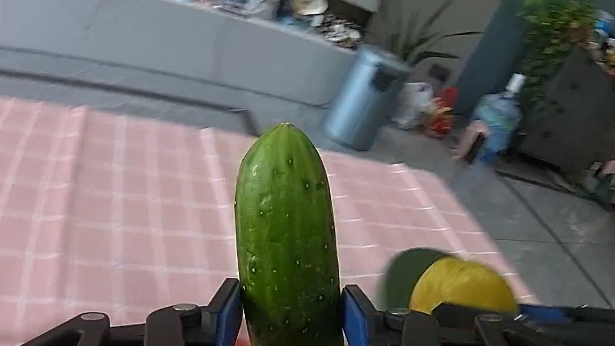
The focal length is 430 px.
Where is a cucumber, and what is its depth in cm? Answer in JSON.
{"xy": [286, 259], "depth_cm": 12.7}
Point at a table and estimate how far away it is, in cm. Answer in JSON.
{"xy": [10, 208], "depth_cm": 32.0}
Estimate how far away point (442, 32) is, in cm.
219.7
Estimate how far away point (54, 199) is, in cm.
35.4
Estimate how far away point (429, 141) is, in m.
2.241
